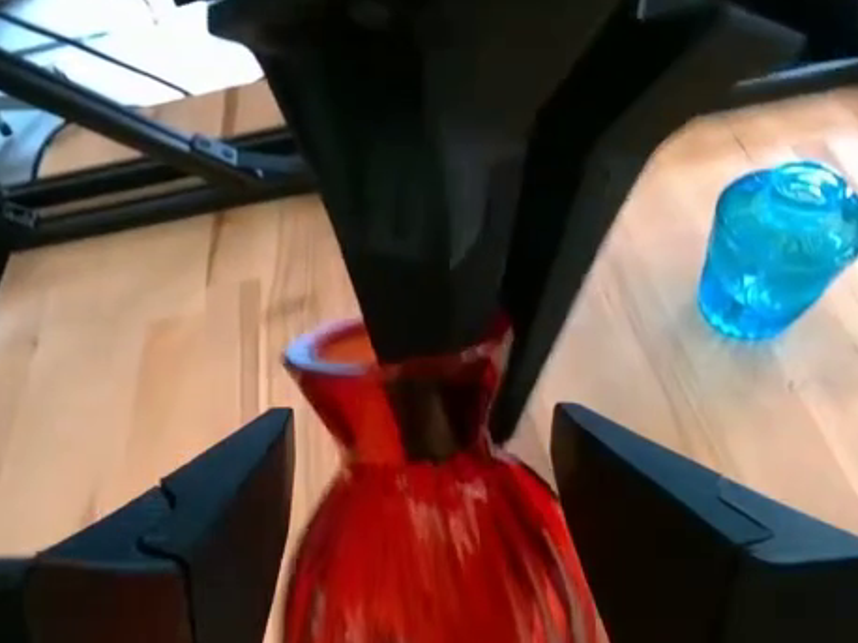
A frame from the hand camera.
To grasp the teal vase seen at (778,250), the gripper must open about 10.2 centimeters.
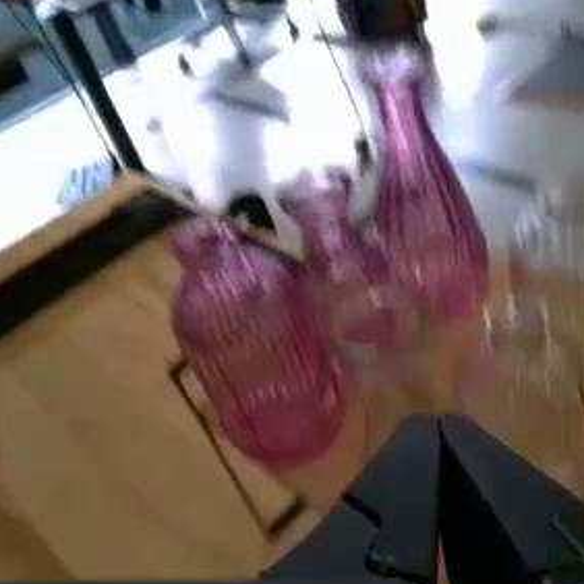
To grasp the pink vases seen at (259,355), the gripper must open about 6.4 centimeters.
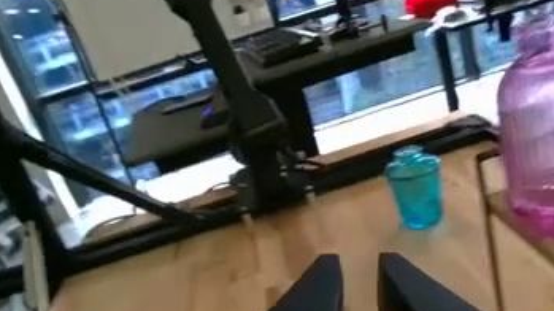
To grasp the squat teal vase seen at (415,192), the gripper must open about 6.1 centimeters.
